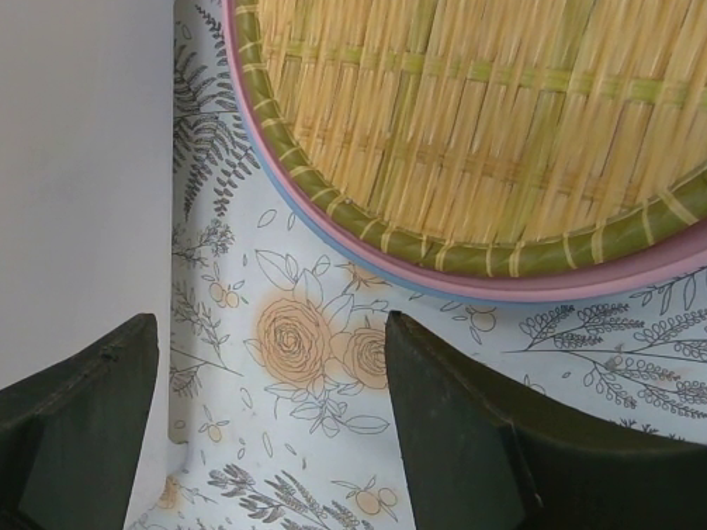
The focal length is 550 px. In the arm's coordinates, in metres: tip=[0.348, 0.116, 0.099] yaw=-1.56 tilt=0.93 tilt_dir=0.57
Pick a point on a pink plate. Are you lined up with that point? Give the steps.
Pink plate: pixel (613, 280)
Where the gripper would land, going straight down: (398, 281)
Gap right in the picture ≈ 0.076 m
Gap up in the picture ≈ 0.012 m
Picture right, in the arm's axes = (cos(yaw), sin(yaw)) = (cos(-1.56), sin(-1.56)) = (0.011, -1.000)
Picture up, in the arm's axes = (-sin(yaw), cos(yaw)) = (1.000, 0.011)
Move = gap right × picture right + gap up × picture up = 0.076 × (0.011, -1.000) + 0.012 × (1.000, 0.011) = (0.013, -0.076) m
New position = tip + move = (0.348, 0.116) + (0.013, -0.076) = (0.361, 0.040) m
Distance to move = √(0.013² + (-0.076)²) = 0.077 m
Lined up (within 0.02 m)? 0.077 ≥ 0.02, so no
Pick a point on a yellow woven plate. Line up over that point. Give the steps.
Yellow woven plate: pixel (487, 80)
Where the gripper would land, going straight down: (398, 281)
Gap right in the picture ≈ 0.038 m
Gap up in the picture ≈ 0.070 m
Picture right, in the arm's axes = (cos(yaw), sin(yaw)) = (cos(-1.56), sin(-1.56)) = (0.011, -1.000)
Picture up, in the arm's axes = (-sin(yaw), cos(yaw)) = (1.000, 0.011)
Move = gap right × picture right + gap up × picture up = 0.038 × (0.011, -1.000) + 0.070 × (1.000, 0.011) = (0.070, -0.037) m
New position = tip + move = (0.348, 0.116) + (0.070, -0.037) = (0.418, 0.079) m
Distance to move = √(0.070² + (-0.037)²) = 0.079 m
Lined up to begin with (within 0.02 m)? 0.079 ≥ 0.02, so no
